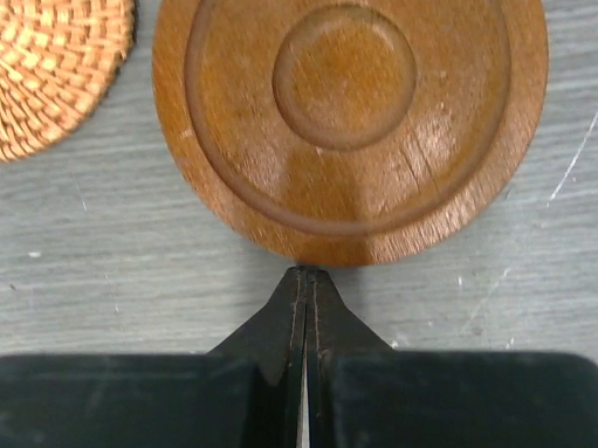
the spot at pixel <591, 145> to the spot at pixel <169, 52> straight line (cm) = 12.6
measured distance the spot at pixel <36, 173> to the spot at pixel <282, 94> (cm) = 8.7
viewer distance to the spot at pixel <589, 32> (cm) = 12.6
the spot at pixel <36, 173> to the spot at pixel <282, 94> depth separation (cm) = 2.2
the spot at pixel <169, 52> range from camera (cm) = 13.0
the spot at pixel <595, 135> depth from viewpoint (cm) = 13.2
the spot at pixel <177, 95> observed depth (cm) = 13.2
camera range to the spot at pixel <591, 145> (cm) = 13.2
